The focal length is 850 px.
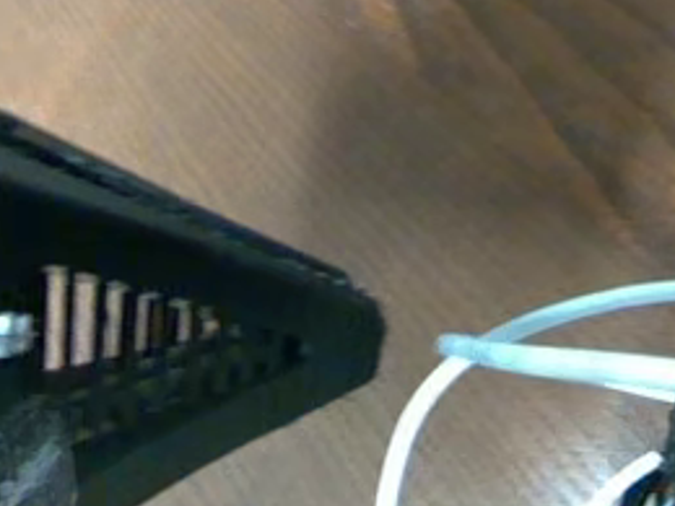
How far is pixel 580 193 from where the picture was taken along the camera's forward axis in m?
0.192

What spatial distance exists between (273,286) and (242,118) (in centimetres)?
14.4

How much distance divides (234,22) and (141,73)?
4.9 centimetres

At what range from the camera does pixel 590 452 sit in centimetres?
18.1

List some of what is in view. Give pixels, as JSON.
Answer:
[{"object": "thin white flexible cable", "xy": [616, 372]}]

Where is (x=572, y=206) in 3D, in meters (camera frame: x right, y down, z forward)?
(0.054, -0.011, 0.193)

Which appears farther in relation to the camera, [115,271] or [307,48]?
[307,48]

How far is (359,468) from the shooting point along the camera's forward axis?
21.7 centimetres

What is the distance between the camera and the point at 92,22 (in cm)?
34.2

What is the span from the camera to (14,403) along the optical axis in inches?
4.72

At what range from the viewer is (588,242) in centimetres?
18.9

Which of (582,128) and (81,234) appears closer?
(81,234)

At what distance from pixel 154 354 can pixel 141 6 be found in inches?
8.83

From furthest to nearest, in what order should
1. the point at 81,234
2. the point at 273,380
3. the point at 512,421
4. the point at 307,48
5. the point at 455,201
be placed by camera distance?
the point at 307,48 → the point at 455,201 → the point at 512,421 → the point at 273,380 → the point at 81,234

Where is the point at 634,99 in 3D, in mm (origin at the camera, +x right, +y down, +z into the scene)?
(68, -35, 188)

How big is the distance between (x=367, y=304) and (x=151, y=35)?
0.205 meters

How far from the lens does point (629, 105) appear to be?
18.9 centimetres

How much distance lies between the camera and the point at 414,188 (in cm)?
22.3
